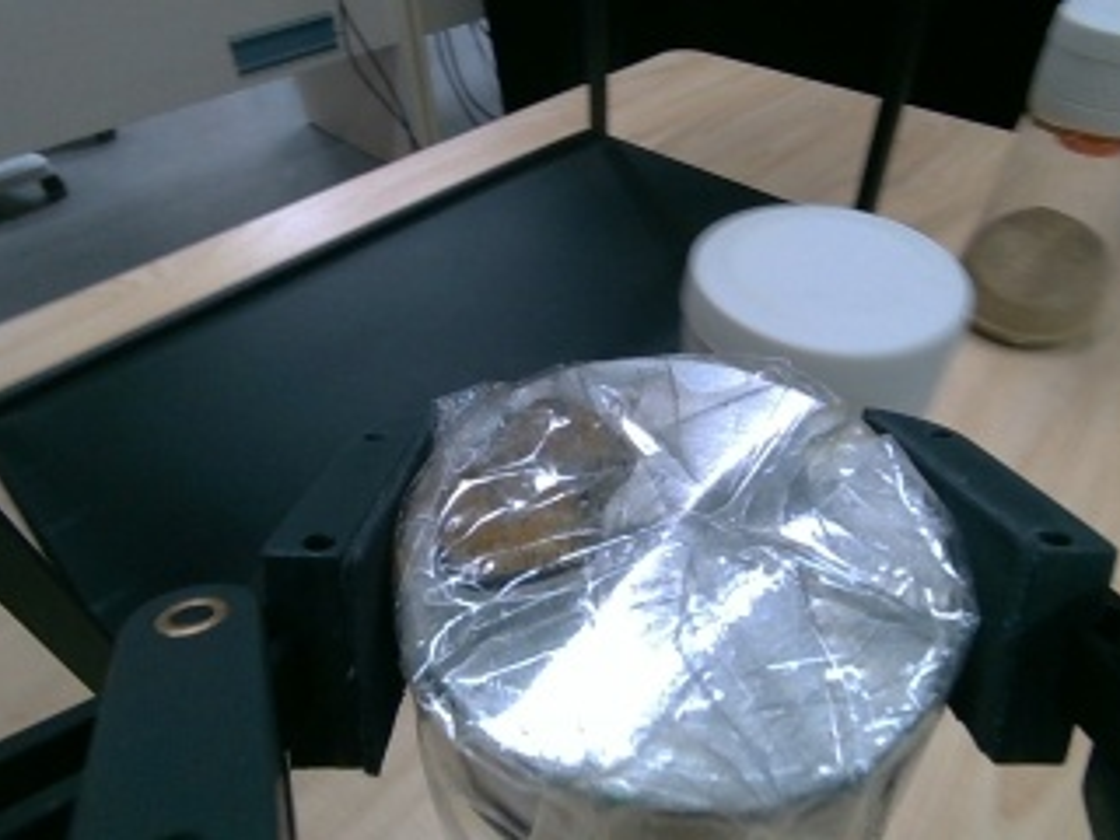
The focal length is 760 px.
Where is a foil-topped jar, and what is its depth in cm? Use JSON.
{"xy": [684, 579], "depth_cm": 7.1}
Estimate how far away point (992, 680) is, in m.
0.07
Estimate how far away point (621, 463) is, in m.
0.08
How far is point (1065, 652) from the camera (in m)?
0.07
